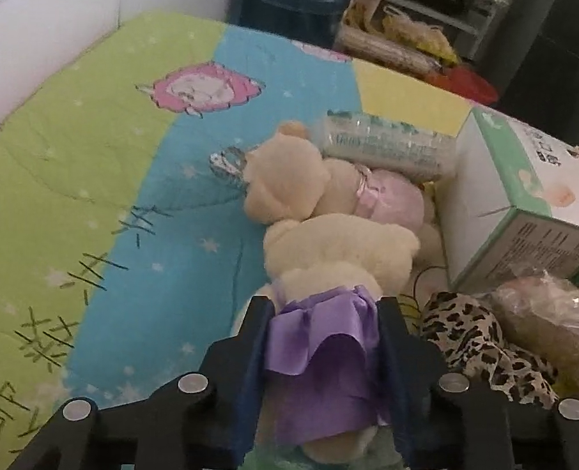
### Please report the distance between the lens and the tabletop @ (80, 203). A rough figure will do.
178 millimeters

### For the leopard-print cloth @ (476, 343) and the spot at (92, 291), whose distance to the camera is larger?
the spot at (92, 291)

### How far from the camera would you say the spot at (257, 320) is? A rough figure will do.
105 millimeters

### Please determine how far apart the leopard-print cloth @ (476, 343) and the tabletop @ (80, 203) are. A rough figure will do.
185 millimeters

### Let me check the distance from the spot at (186, 380) to the cream teddy bear @ (335, 254). A rough figure will do.
79 millimeters

### Which is the closer of the two, the spot at (186, 380) or the spot at (277, 224)?
the spot at (186, 380)

